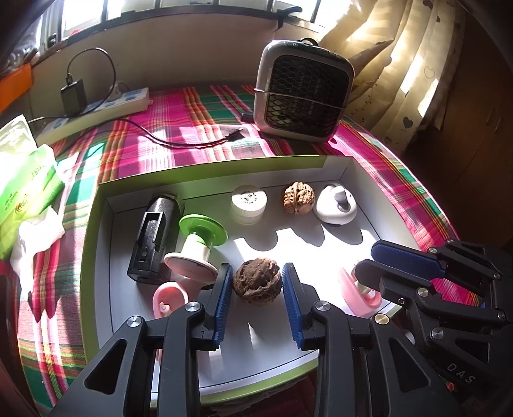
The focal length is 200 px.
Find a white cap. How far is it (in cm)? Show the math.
Location: (248, 200)
Edges: (246, 225), (250, 185)
Size in pixels = √((250 − 246)² + (225 − 185)²) = 40 px
Real size ≈ 3.1 cm
Depth = focal length × real size ÷ size in pixels = 200 × 3.1 ÷ 40 = 15.5 cm
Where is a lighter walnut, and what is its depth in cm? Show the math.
Location: (298, 197)
Edges: (298, 181), (298, 214)
Size in pixels = 214 − 181 = 33 px
Real size ≈ 2.7 cm
Depth = focal length × real size ÷ size in pixels = 200 × 2.7 ÷ 33 = 16.4 cm
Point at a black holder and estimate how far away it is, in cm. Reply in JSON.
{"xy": [154, 237], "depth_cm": 11.2}
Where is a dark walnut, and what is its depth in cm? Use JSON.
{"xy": [257, 282], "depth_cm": 10.2}
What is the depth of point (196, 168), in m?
0.140
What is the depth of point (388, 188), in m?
0.232
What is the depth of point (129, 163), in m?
0.177
